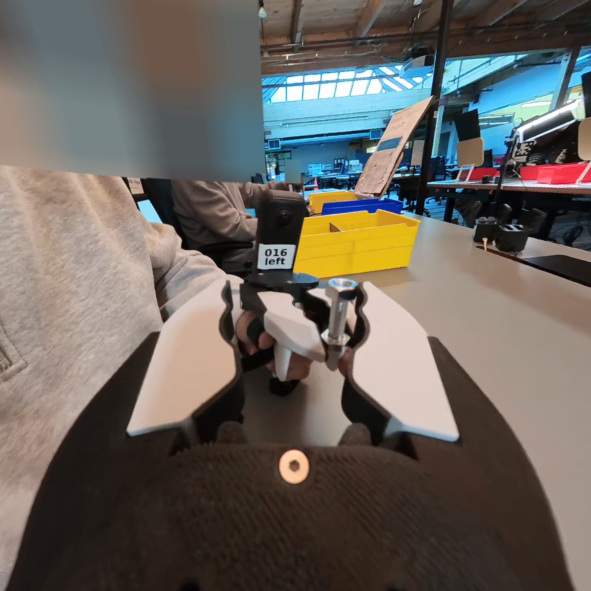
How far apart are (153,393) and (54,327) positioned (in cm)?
19.6

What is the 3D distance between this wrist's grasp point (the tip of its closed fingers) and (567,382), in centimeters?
31.5

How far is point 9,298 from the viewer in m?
0.17

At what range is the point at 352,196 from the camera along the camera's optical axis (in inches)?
57.91

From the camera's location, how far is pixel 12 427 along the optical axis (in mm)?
147

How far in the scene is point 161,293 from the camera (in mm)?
353

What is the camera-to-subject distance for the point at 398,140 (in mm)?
1167

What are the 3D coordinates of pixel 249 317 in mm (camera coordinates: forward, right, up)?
(262, -49, -23)

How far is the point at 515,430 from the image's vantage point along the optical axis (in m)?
0.22

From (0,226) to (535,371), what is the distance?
494 millimetres

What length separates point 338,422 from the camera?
237 millimetres

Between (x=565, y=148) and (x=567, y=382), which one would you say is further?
(x=565, y=148)

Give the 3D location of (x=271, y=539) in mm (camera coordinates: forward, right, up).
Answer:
(41, -4, -41)

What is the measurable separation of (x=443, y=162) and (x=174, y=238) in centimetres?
564.6

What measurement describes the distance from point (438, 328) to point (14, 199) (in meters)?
0.46

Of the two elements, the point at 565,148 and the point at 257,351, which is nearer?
the point at 257,351

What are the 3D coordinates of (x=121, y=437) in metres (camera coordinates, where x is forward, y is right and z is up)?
(0.058, -0.041, -0.033)

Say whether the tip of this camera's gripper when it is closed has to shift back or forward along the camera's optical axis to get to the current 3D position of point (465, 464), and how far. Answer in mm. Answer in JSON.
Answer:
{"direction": "back", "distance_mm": 90}

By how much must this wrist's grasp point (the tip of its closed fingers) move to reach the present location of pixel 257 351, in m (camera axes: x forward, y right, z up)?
(0.090, -0.035, -0.060)

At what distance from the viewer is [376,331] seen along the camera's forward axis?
0.09 metres

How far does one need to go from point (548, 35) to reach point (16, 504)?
871.5cm

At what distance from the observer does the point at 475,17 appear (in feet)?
15.65

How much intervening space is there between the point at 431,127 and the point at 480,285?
1370mm

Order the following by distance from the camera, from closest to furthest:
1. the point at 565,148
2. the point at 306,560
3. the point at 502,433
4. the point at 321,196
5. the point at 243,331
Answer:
the point at 306,560 → the point at 502,433 → the point at 243,331 → the point at 321,196 → the point at 565,148

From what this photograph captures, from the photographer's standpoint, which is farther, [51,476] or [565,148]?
[565,148]

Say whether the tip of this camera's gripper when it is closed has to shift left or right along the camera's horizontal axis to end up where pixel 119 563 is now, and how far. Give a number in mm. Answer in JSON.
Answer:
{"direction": "left", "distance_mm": 27}

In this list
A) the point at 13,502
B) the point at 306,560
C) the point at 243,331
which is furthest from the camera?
the point at 243,331
